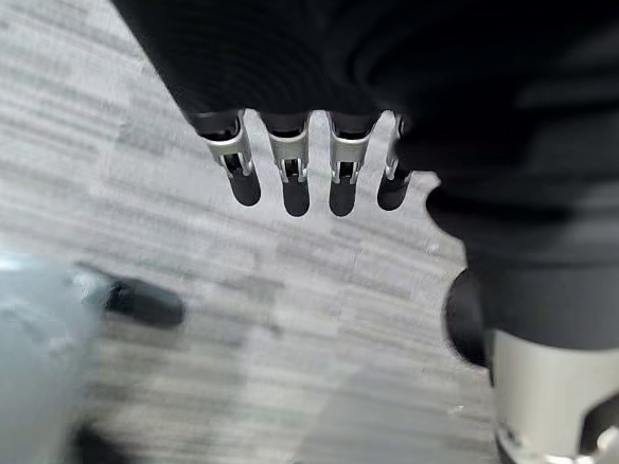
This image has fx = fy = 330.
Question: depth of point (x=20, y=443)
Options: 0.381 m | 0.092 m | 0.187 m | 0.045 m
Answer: 0.187 m

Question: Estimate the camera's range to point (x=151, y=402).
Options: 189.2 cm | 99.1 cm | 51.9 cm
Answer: 51.9 cm

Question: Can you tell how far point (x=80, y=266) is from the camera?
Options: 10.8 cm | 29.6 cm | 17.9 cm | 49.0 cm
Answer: 49.0 cm

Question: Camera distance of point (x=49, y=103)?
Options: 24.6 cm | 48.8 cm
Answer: 48.8 cm

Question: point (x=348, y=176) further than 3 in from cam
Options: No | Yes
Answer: Yes

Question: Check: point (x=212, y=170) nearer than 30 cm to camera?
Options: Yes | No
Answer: No

